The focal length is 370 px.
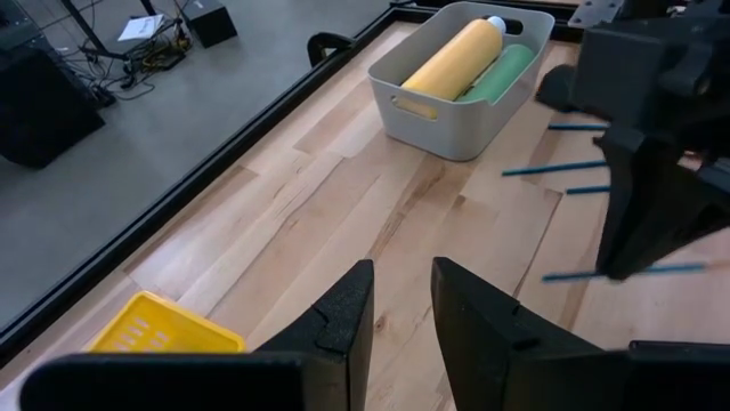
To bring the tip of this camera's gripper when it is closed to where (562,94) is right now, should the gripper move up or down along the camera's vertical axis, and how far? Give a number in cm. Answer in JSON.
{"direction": "up", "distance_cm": 8.8}

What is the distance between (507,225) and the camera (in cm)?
34.0

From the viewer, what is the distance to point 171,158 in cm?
199.1

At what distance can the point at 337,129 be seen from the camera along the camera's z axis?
1.562 feet

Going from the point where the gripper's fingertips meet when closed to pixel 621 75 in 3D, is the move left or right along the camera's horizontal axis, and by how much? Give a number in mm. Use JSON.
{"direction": "right", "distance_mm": 88}

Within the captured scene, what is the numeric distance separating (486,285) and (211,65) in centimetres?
298.9

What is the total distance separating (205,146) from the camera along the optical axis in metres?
2.005

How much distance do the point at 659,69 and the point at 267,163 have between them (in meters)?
0.399

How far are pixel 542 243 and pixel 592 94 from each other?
0.630ft

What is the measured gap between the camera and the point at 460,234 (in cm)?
34.2

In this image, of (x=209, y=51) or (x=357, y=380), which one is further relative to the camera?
(x=209, y=51)

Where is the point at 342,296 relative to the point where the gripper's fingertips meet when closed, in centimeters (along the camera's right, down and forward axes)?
(-1.6, 0.0, -3.0)

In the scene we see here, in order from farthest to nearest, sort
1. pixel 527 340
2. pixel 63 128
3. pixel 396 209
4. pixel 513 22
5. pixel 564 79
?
pixel 63 128
pixel 513 22
pixel 396 209
pixel 564 79
pixel 527 340

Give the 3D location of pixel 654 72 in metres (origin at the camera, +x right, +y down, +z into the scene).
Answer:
(0.102, -0.049, 0.130)

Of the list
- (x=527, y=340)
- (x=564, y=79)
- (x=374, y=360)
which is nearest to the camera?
(x=527, y=340)

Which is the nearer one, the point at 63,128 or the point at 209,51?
the point at 63,128

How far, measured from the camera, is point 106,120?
2.390 m

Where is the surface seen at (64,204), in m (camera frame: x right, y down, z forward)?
(-1.576, -0.022, 1.897)

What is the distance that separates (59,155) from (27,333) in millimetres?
2463

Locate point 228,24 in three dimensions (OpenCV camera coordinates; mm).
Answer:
(-1097, -1450, 2884)

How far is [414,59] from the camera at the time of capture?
0.445 meters

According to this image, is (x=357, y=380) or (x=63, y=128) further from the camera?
(x=63, y=128)

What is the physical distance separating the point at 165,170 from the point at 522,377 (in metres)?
2.180

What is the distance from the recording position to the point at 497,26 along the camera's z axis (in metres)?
0.412

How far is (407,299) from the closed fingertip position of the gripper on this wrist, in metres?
0.209

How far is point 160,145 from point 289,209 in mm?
2048

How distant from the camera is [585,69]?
0.509ft
